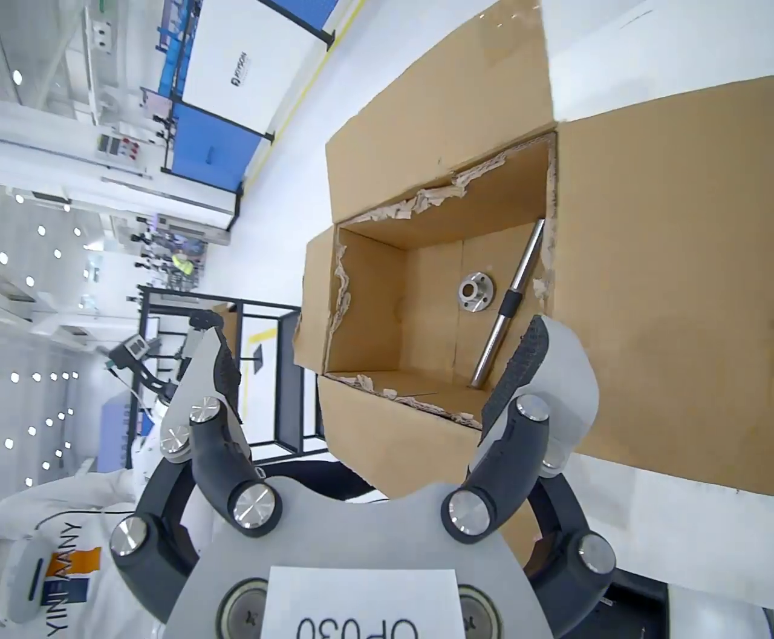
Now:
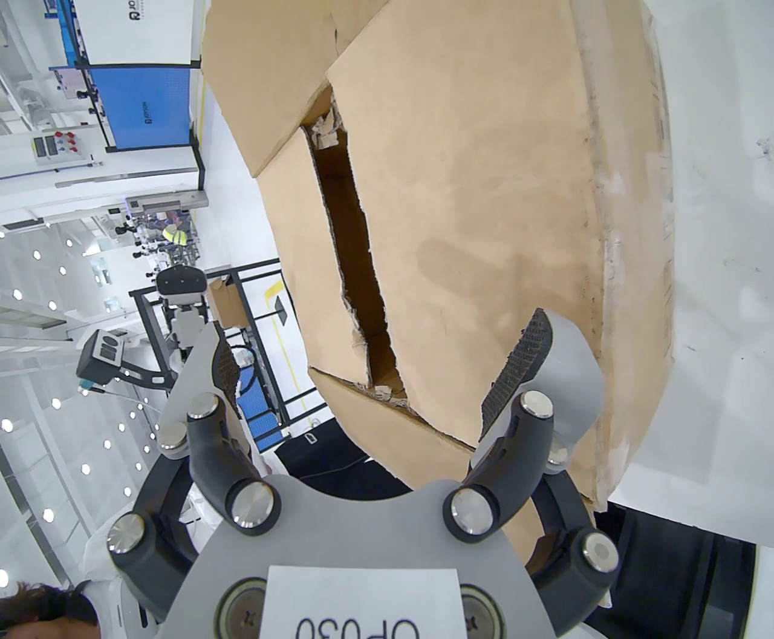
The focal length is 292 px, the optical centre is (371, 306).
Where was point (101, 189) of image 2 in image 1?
[138, 198]
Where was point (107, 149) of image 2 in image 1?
[162, 169]
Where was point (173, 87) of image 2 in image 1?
[241, 145]
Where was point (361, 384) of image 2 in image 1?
[362, 385]
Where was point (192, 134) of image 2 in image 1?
[240, 186]
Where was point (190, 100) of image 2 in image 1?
[251, 160]
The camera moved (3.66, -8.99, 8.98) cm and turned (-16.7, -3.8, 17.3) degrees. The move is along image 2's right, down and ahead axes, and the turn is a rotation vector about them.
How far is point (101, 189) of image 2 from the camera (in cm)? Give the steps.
Match in image 1: (138, 198)
Lens distortion: too large to triangulate
Depth by eye ≈ 336.7 cm
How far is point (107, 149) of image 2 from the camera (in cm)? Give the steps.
Match in image 1: (162, 169)
Lens distortion: too large to triangulate
Depth by eye ≈ 330.1 cm
